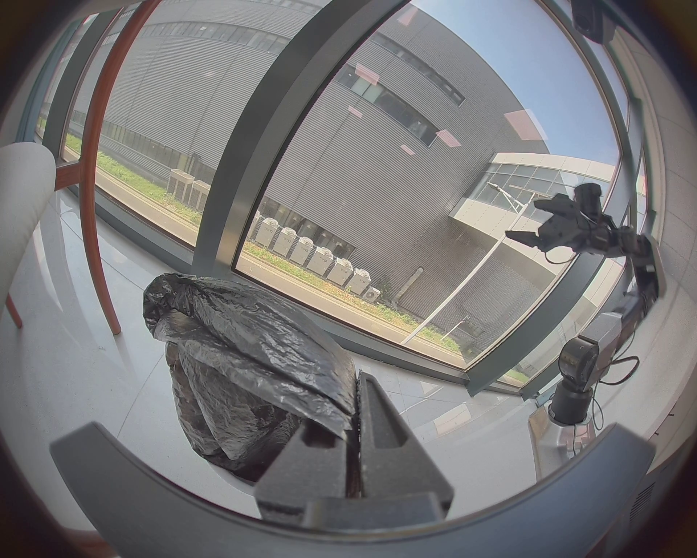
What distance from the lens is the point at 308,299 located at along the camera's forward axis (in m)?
0.694

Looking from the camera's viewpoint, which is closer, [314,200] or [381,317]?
[314,200]

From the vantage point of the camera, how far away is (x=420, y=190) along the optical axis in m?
0.542

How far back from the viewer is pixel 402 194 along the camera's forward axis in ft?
1.786

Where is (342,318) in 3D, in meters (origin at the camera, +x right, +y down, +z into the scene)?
(-0.022, 0.155, 0.746)

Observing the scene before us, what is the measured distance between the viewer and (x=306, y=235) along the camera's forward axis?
0.581 meters

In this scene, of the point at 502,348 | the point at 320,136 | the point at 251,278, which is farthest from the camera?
the point at 502,348

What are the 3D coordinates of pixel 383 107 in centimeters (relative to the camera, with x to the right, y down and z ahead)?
(10.0, -47.8, 40.7)

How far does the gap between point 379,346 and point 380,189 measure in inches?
23.57

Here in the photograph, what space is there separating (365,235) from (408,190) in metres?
0.197

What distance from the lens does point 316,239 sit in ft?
1.935

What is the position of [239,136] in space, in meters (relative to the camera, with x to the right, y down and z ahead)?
(-0.213, -0.281, 0.284)

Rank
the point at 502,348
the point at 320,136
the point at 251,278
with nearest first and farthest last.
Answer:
the point at 320,136 → the point at 251,278 → the point at 502,348

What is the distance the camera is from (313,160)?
1.543 feet

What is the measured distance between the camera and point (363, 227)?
585 millimetres

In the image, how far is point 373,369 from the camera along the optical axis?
2.346 ft

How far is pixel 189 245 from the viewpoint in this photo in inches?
20.99

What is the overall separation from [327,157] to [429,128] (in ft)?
1.060

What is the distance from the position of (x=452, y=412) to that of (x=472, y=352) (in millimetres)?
422

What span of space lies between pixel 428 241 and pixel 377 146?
1.162ft

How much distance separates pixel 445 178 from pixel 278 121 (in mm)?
510

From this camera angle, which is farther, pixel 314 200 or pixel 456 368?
pixel 456 368
